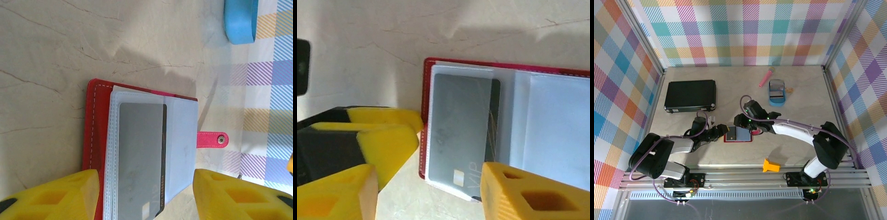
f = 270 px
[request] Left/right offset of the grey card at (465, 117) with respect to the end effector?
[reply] Right: 2.7 cm
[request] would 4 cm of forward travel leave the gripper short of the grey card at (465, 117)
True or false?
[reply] True
